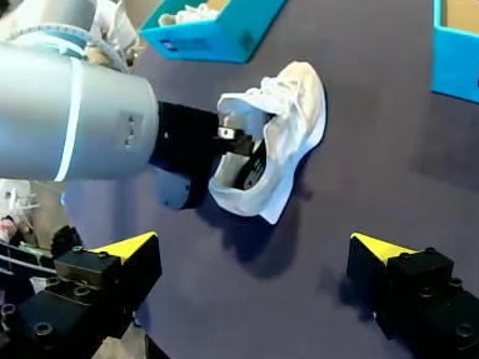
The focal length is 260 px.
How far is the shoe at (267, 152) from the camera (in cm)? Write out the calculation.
Actual span: about 21.1 cm
Opposite edges: (260, 214), (276, 77)
Apparent span = sqrt((276 - 260)^2 + (214 - 77)^2) = 138 px
Distance from the camera = focal length * actual span / apparent span = 260 * 21.1 / 138 = 39.8 cm
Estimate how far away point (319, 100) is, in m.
0.42
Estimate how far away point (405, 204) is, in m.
0.32
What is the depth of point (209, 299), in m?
0.39
